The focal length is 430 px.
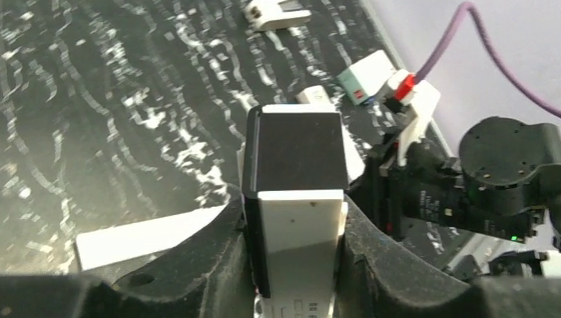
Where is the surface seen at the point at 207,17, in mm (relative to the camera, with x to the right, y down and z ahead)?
(-93, -180, 550)

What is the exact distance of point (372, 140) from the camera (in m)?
0.663

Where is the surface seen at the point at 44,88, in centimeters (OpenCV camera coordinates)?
(-20.9, -6.3, 39.0)

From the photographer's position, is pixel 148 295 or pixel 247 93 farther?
pixel 247 93

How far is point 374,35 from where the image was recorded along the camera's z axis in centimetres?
80.3

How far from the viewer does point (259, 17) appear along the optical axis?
1.927 ft

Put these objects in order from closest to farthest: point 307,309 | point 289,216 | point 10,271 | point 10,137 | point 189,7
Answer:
point 289,216, point 307,309, point 10,271, point 10,137, point 189,7

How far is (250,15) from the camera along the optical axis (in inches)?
23.35

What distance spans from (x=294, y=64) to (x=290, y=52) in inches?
0.79

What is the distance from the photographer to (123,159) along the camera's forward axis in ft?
1.343

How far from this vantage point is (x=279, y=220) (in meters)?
0.106

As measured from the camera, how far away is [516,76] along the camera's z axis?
2.411 feet

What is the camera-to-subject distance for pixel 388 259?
0.280 feet

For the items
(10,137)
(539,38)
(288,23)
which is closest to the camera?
(10,137)

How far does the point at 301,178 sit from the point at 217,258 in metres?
0.028

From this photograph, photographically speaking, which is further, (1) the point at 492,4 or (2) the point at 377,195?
(1) the point at 492,4

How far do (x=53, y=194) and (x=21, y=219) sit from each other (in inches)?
1.18

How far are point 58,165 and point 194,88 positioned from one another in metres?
0.172

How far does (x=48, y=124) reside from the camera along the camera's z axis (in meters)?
0.380

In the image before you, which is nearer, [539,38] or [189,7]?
[189,7]

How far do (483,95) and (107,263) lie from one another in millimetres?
702

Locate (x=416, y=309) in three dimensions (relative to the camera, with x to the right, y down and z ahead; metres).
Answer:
(0.014, 0.015, 0.043)

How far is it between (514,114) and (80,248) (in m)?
0.724
